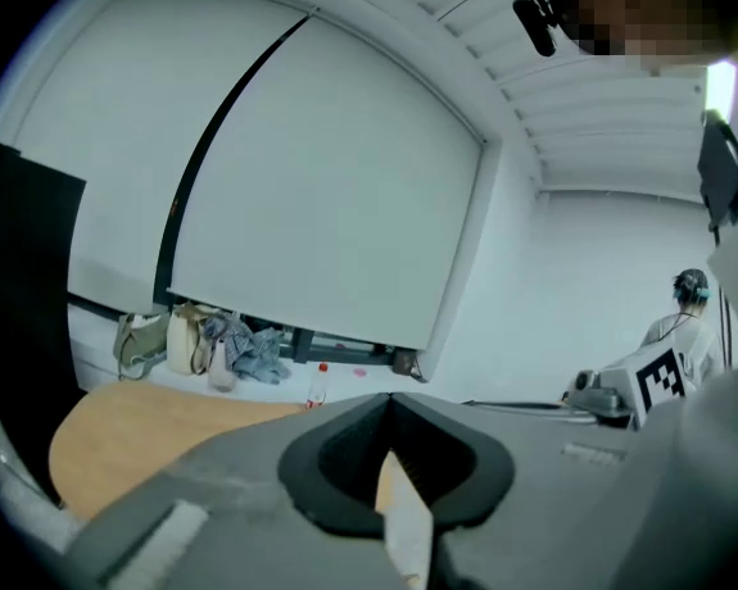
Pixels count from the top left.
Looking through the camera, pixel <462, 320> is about 134.3 cm away.
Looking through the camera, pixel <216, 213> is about 75.4 cm away.
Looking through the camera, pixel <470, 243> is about 130.0 cm away.
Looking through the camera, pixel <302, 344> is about 108.7 cm away.
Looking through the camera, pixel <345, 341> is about 157.7 cm away.
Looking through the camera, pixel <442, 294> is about 139.9 cm away.
